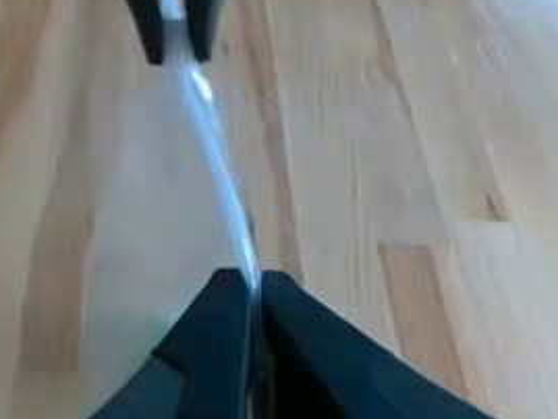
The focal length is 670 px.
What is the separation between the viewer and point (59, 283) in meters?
0.30

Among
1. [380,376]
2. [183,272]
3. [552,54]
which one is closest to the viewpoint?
[380,376]

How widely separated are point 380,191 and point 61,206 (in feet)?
0.58

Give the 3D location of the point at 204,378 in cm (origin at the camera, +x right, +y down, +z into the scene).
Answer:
(-0.8, 1.7, 7.0)

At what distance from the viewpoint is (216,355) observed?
7.5cm

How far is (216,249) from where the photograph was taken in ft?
1.10

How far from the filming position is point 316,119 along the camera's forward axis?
411 mm

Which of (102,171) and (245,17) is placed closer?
(102,171)

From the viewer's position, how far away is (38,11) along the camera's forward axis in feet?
1.32

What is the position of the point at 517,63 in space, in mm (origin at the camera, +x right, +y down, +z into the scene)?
(168, -105, 500)

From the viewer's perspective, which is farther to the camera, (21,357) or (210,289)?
(21,357)

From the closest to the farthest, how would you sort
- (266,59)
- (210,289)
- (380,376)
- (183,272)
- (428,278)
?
1. (380,376)
2. (210,289)
3. (183,272)
4. (428,278)
5. (266,59)

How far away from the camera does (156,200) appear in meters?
0.34

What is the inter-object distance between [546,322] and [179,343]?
0.33 m

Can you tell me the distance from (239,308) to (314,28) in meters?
0.40

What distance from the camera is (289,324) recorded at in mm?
86

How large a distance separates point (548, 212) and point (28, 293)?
29.8 centimetres

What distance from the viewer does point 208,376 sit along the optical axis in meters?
0.07

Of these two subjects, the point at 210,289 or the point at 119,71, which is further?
the point at 119,71

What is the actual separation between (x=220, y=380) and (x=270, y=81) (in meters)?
0.36

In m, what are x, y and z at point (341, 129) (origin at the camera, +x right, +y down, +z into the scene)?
(0.036, -0.048, 0.412)

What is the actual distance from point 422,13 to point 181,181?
0.25 m

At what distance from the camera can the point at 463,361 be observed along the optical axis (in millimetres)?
338
